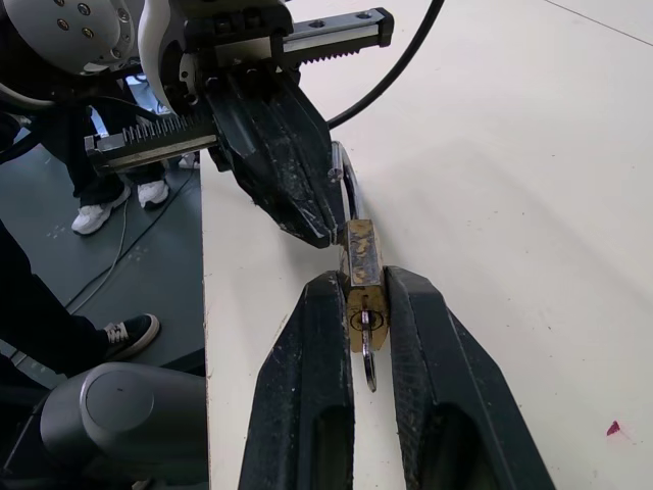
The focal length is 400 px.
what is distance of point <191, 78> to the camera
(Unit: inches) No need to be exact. 6 in
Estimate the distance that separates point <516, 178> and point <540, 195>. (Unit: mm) 20 mm
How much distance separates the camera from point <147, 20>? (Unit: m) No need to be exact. 0.13 m
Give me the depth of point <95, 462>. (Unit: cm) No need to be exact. 32 cm
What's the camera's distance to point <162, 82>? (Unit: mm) 145 mm
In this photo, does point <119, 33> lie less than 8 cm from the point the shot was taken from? no
